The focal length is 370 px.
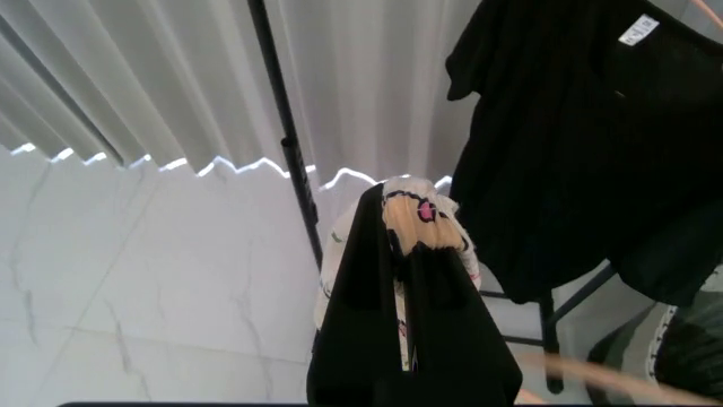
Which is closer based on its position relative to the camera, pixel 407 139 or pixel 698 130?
pixel 698 130

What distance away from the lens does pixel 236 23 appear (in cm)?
115.1

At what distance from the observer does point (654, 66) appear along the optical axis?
0.414m

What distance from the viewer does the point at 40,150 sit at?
1622 mm

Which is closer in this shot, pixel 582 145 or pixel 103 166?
pixel 582 145

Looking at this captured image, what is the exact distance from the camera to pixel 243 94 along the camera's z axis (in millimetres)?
1390

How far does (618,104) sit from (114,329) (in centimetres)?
145.7

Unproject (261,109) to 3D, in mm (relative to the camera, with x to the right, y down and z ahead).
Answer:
(-381, -379, 1444)

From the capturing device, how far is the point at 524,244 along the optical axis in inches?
29.22

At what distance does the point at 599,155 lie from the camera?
0.511 meters

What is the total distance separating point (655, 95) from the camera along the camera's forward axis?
0.423 m

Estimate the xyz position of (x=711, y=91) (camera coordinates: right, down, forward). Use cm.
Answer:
(37.0, -12.0, 38.2)

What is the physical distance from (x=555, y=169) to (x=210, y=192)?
1292 millimetres

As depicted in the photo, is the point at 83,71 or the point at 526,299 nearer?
the point at 526,299

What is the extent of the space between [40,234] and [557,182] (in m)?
1.751

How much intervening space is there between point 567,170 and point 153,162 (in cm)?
159.3

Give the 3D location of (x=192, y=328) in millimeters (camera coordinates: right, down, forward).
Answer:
(-545, 404, 1201)

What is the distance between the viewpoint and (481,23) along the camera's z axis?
0.593 meters

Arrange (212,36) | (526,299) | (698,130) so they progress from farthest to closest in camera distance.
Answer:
(212,36), (526,299), (698,130)

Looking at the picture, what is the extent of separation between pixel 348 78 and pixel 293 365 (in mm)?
968

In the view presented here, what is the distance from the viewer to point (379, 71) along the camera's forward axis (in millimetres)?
1260

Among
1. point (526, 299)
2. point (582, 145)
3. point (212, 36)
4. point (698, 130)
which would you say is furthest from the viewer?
point (212, 36)

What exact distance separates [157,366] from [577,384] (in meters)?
1.275
